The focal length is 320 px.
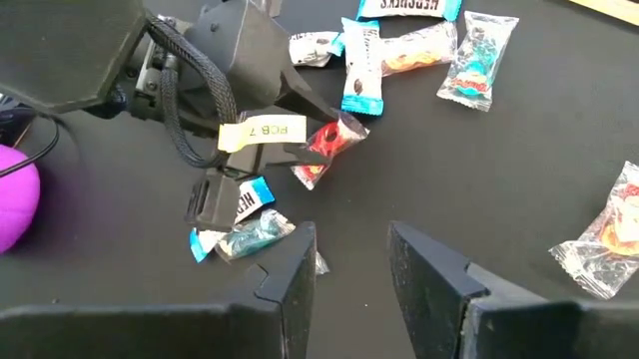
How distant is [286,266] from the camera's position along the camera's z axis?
0.233 ft

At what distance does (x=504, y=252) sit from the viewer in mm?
213

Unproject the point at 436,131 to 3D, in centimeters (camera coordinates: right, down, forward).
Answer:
(8.6, -3.8, 25.0)

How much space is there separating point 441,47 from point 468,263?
231 millimetres

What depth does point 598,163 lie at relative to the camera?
20.5cm

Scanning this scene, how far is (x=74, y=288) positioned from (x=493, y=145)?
0.454m

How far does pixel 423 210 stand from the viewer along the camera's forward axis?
0.239 m

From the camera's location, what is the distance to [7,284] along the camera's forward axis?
0.412 m

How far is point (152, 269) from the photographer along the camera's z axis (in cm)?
32.6

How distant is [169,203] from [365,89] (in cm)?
23.3

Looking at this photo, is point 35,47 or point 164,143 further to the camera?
point 164,143

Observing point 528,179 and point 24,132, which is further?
point 24,132

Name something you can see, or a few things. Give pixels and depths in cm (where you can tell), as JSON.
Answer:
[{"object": "clear wrapper", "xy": [324, 150]}, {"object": "teal candy", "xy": [250, 237], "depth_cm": 27.9}]

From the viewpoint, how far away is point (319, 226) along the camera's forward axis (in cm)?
26.8

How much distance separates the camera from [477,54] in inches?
9.48

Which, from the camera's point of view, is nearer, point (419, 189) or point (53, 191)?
point (419, 189)

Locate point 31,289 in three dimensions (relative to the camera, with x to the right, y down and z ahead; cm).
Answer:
(-36.2, 13.5, 39.3)

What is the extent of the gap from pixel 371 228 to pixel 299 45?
0.604 feet
